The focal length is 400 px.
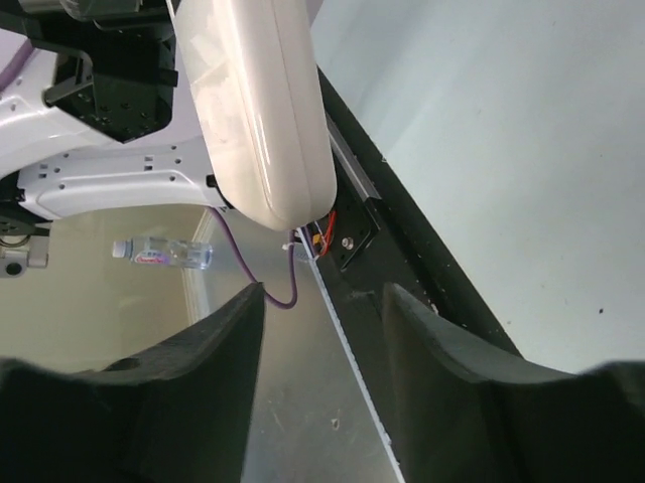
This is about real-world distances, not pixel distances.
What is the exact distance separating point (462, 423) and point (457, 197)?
303 millimetres

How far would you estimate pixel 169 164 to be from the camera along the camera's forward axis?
1.278 feet

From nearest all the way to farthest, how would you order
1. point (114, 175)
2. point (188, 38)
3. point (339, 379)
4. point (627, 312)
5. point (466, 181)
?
point (188, 38) → point (627, 312) → point (466, 181) → point (114, 175) → point (339, 379)

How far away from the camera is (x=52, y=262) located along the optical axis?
32.49 inches

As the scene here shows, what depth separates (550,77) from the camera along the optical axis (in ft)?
0.931

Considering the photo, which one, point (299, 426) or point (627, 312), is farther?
point (299, 426)

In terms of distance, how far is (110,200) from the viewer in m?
0.393

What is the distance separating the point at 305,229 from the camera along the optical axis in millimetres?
532

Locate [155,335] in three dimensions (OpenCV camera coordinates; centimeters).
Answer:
(-39.4, 21.0, 90.1)

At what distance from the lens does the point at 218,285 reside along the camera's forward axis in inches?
31.06

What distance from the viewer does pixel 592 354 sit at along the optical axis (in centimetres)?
24.4

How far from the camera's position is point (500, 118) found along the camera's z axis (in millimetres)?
315

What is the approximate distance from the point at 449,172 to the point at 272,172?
0.306 m

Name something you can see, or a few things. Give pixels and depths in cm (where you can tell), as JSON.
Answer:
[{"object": "remote control", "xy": [264, 112], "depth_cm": 6.9}, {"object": "clear plastic bottle", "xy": [162, 253]}]

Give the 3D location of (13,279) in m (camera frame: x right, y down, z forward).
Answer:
(-0.593, 0.066, 0.736)

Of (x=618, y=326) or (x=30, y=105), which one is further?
(x=30, y=105)

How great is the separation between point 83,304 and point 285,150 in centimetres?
93.6

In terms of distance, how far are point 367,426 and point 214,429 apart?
0.356 m
